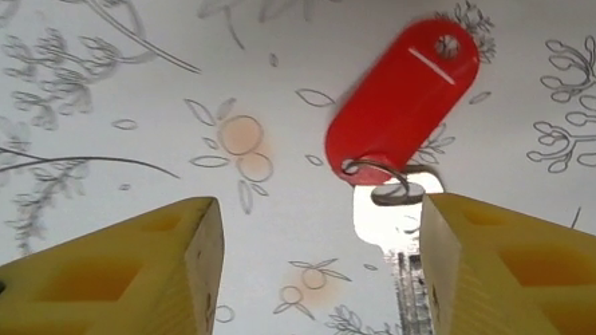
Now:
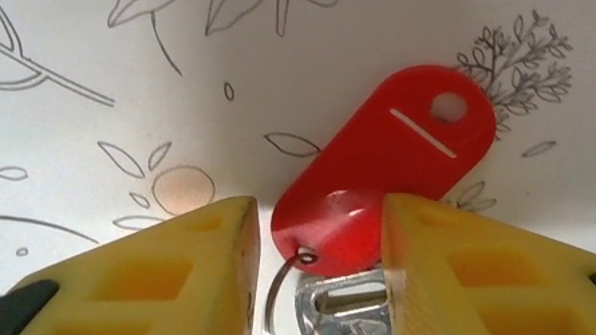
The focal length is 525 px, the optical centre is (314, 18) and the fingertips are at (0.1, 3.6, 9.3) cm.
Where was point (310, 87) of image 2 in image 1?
[327, 56]
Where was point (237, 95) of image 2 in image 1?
[280, 63]
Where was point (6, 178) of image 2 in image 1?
[120, 128]
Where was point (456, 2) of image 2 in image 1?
out of view
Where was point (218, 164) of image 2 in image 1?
[266, 113]
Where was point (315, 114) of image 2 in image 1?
[331, 75]
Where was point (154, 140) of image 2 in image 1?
[223, 97]
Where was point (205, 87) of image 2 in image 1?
[259, 58]
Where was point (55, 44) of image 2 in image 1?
[164, 31]
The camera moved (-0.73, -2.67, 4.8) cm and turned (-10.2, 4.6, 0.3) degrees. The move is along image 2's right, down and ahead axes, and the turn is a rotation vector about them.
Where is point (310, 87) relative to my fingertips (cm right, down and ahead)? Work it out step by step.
Same point in image 1: (327, 56)
Lens distortion: small
Without the rotation = (327, 56) rotated by (10.2, -4.6, -0.3) degrees = (285, -38)
Parallax in y = -38 - 87 = -125 px
Pixels from centre = -38 - 18 = -56 px
Depth = (focal length * move down - pixels from centre * move ahead) / parallax = (525 * (-2.67) - (-56) * 4.8) / (-125) = (-1401.75 - (-268.8)) / (-125) = -1132.95 / (-125) = 9.1 cm
Right of the camera = (x - centre x) * depth / focal length = (310 - 314) * 9.1 / 525 = -0.1 cm
Down from the camera = (y - centre y) * depth / focal length = (87 - 18) * 9.1 / 525 = 1.2 cm
Offset = (right, down, depth) - fingertips = (-0.1, 1.2, 9.1) - (0.1, 3.6, 9.3) = (-0.2, -2.4, -0.2) cm
Would closing now pinch that exact spot? no
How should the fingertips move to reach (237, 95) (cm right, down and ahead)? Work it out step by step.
Same point in image 1: (280, 63)
Lens distortion: small
Without the rotation = (280, 63) rotated by (10.2, -4.6, -0.3) degrees = (237, -30)
Parallax in y = -30 - 95 = -125 px
Pixels from centre = -30 - 18 = -48 px
Depth = (focal length * move down - pixels from centre * move ahead) / parallax = (525 * (-2.67) - (-48) * 4.8) / (-125) = (-1401.75 - (-230.4)) / (-125) = -1171.35 / (-125) = 9.4 cm
Right of the camera = (x - centre x) * depth / focal length = (237 - 314) * 9.4 / 525 = -1.4 cm
Down from the camera = (y - centre y) * depth / focal length = (95 - 18) * 9.4 / 525 = 1.4 cm
Offset = (right, down, depth) - fingertips = (-1.4, 1.4, 9.4) - (0.1, 3.6, 9.3) = (-1.5, -2.2, 0.1) cm
Would closing now pinch that exact spot? no
